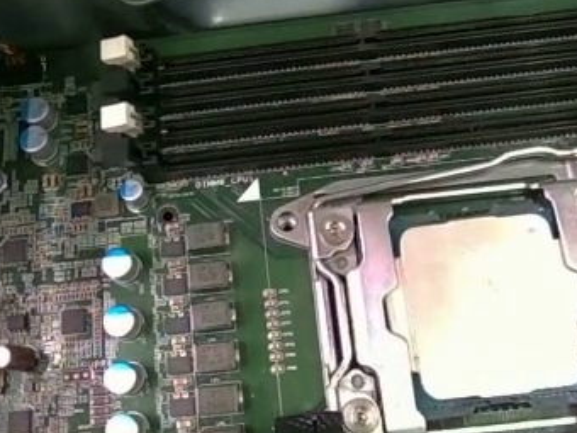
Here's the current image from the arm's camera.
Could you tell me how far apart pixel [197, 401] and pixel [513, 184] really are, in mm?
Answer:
About 98 mm apart.
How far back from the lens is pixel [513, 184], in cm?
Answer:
Close to 17.9 cm.
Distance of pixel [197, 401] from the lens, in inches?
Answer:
6.5 in or so.
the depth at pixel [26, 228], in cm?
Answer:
About 18.4 cm.
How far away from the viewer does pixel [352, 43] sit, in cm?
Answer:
It's 19.3 cm away.
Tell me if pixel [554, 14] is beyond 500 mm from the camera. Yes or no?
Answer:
No
